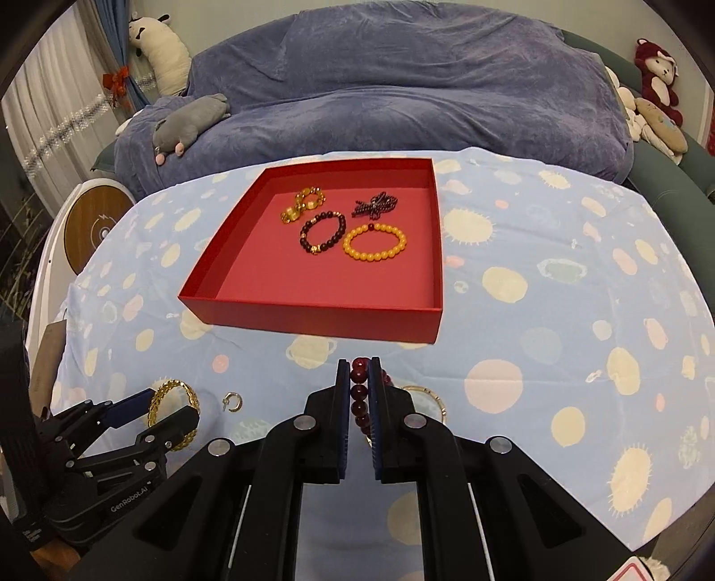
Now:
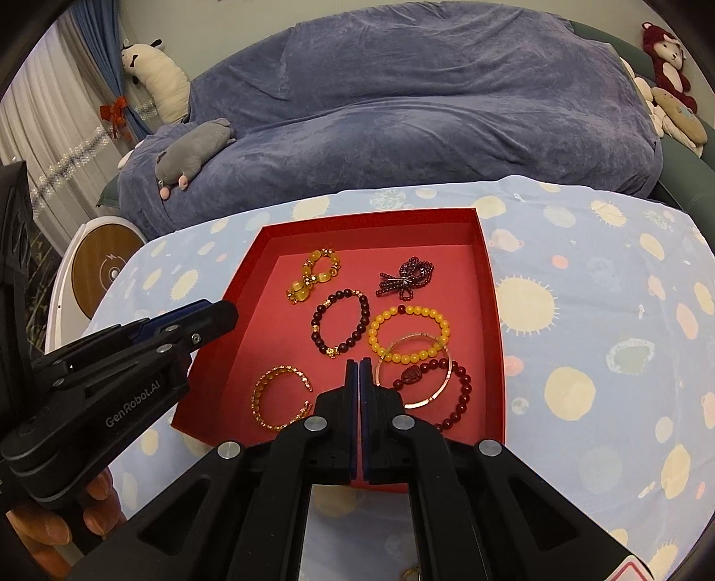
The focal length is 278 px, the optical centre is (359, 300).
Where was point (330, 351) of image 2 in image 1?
[313, 249]
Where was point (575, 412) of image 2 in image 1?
[510, 297]
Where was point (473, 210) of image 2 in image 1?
[429, 160]
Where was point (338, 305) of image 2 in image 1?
[322, 222]
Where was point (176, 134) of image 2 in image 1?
[174, 105]
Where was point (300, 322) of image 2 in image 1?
[291, 234]
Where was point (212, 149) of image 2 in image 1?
[208, 121]
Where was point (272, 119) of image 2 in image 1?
[267, 98]
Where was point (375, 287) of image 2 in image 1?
[351, 210]
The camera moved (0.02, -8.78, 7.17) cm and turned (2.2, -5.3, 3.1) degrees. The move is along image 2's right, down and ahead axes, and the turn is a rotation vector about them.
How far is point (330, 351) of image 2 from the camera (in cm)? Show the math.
Match in image 1: (313, 249)
Lens distortion: small
Without the rotation = (313, 249) rotated by (-2.2, 5.3, -3.1) degrees = (337, 262)
Parallax in y = 262 - 351 = -89 px
Pixels from centre = 262 - 300 = -38 px
Depth = (focal length * move down - pixels from centre * move ahead) / parallax = (278 * (-8.78) - (-38) * 7.17) / (-89) = (-2440.84 - (-272.46)) / (-89) = -2168.38 / (-89) = 24.4 cm
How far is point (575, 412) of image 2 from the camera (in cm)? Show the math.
Match in image 1: (510, 297)
Lens distortion: too large to triangulate
Depth ~ 15.1 cm
